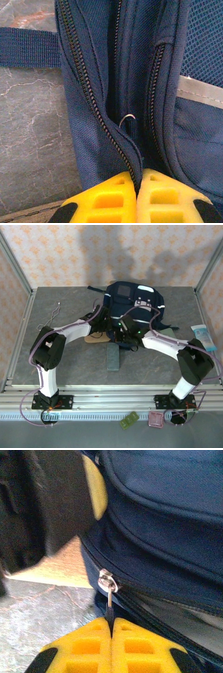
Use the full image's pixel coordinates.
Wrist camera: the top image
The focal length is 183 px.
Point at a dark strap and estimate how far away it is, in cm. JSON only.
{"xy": [19, 46], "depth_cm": 11.8}
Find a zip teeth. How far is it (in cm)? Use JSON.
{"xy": [87, 88], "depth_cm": 7.8}
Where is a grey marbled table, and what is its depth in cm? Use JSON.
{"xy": [29, 134], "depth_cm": 12.3}
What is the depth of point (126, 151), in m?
0.079
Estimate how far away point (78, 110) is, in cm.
9.1
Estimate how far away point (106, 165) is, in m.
0.097
